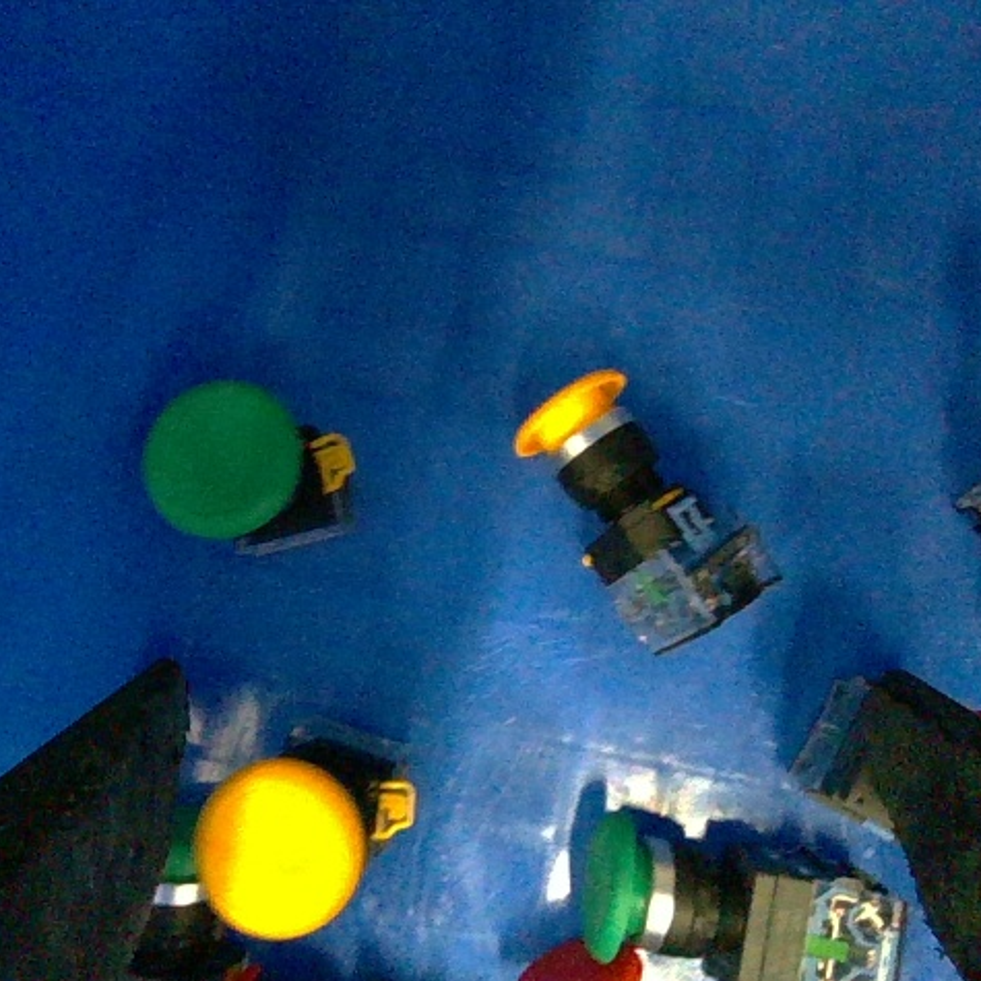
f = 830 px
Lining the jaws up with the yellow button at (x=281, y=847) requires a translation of 43 millimeters left and 81 millimeters down.
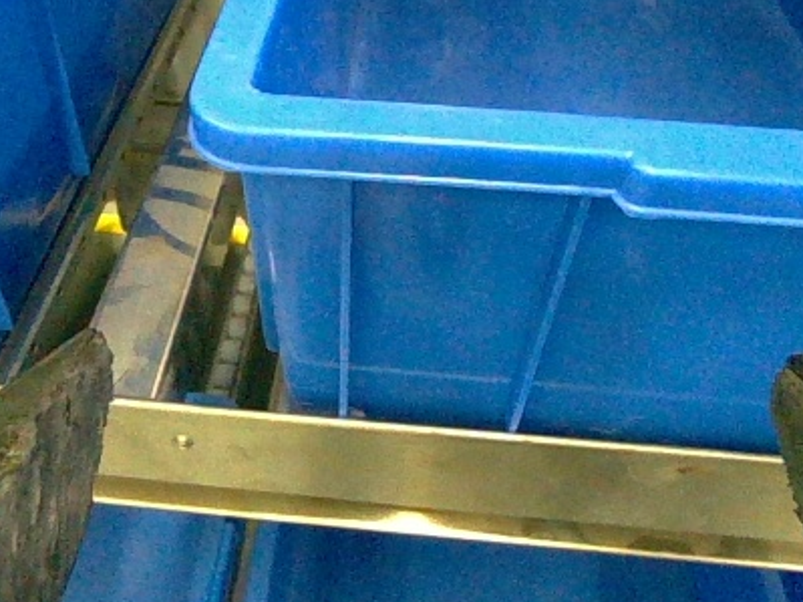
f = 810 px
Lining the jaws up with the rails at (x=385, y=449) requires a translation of 1 millimeter left and 165 millimeters down.
